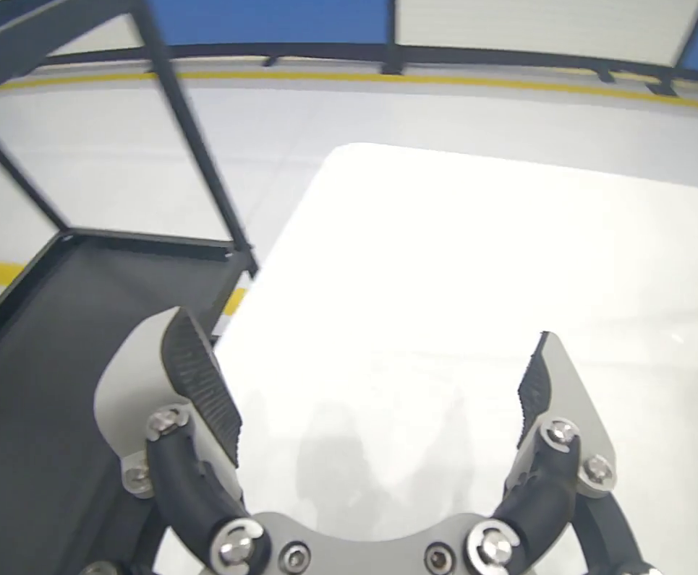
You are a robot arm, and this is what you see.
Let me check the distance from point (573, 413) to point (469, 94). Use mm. Straight line: 2010 millimetres.
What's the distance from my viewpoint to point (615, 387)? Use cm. Approximately 18.6 centimetres.
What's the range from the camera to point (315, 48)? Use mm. Around 1981 millimetres.
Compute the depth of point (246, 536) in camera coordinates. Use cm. It's 5.8 centimetres away.
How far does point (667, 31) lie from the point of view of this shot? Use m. I'd say 1.547 metres.
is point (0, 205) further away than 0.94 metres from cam yes
